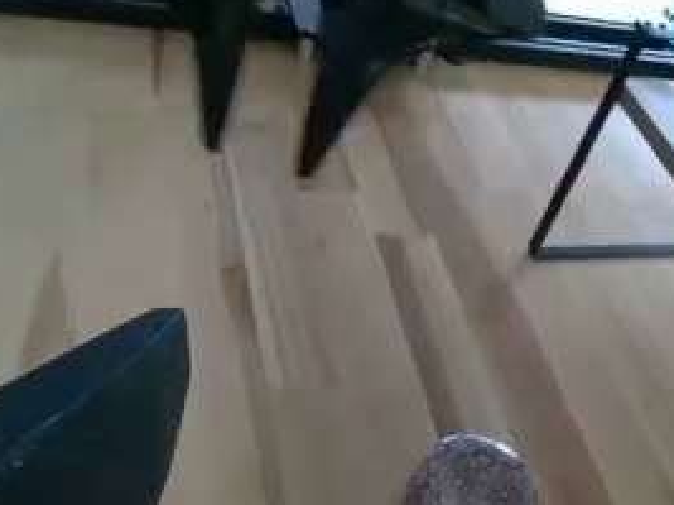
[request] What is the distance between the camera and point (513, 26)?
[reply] about 31.5 cm
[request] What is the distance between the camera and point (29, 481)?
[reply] about 7.1 cm
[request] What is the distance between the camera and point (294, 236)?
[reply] about 52.6 cm
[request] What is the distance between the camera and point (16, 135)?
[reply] about 52.9 cm
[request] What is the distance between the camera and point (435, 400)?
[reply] about 46.6 cm
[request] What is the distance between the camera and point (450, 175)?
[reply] about 60.7 cm
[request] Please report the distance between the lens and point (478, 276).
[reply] about 54.1 cm
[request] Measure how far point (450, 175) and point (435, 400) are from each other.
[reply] about 20.2 cm
